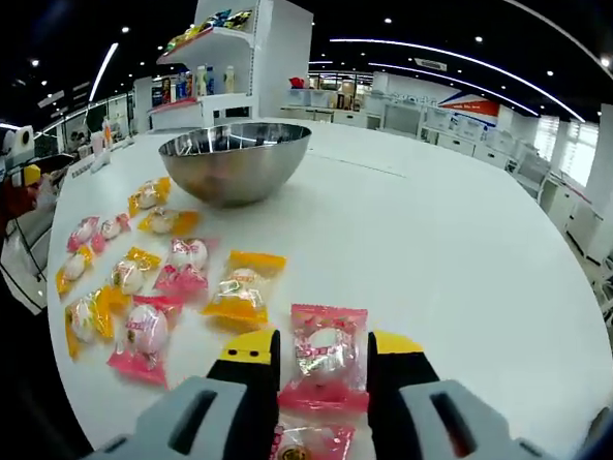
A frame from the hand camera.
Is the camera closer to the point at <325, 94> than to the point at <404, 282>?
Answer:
no
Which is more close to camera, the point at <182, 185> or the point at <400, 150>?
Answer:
Pretty sure it's the point at <182, 185>.
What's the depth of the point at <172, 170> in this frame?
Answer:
7.6 inches or so.
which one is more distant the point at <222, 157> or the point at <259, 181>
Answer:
The point at <259, 181>, I'd say.
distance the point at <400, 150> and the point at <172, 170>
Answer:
My estimate is 24.5 inches.
